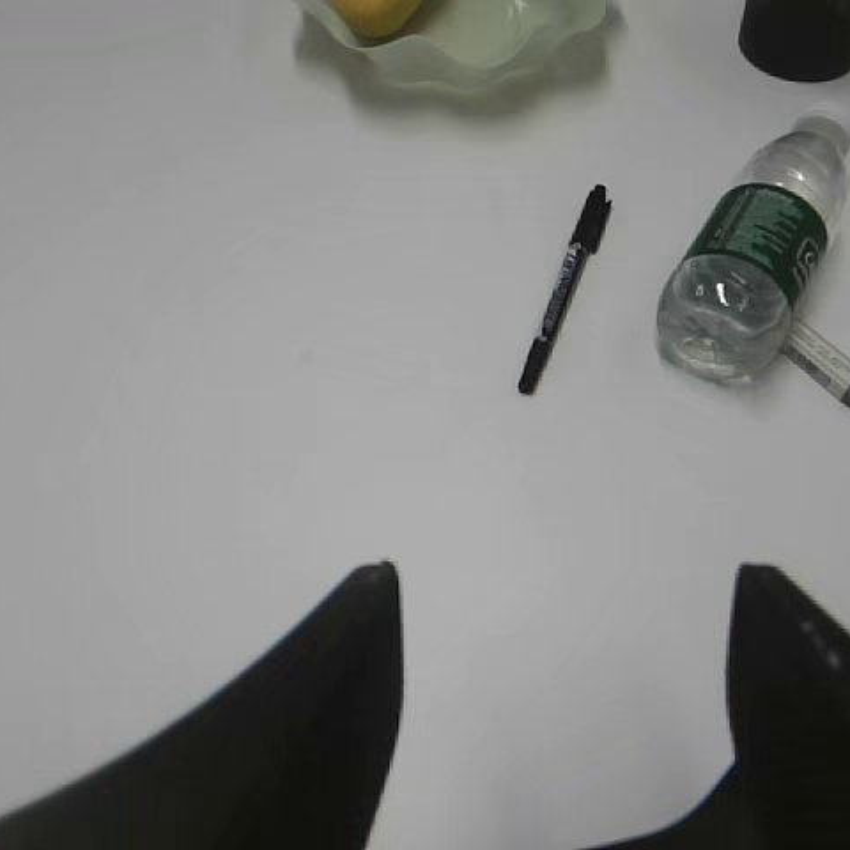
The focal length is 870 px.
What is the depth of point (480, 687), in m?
0.338
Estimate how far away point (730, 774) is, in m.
0.324
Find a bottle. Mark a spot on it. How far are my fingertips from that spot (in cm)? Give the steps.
Where the fingertips would meet: pixel (560, 623), depth ~ 12.0 cm
Bottle: pixel (730, 296), depth ~ 38.8 cm
Forward = object depth - fingertip depth = 38.8 - 12.0 = 26.8 cm
Right of the fingertips ~ 8.1 cm
Down from the fingertips ~ -7.5 cm
Total distance = sqrt(forward**2 + right**2 + down**2) = sqrt(26.8**2 + 8.1**2 + (-7.5)**2) = 29.0 cm
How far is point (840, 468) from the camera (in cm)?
39.7
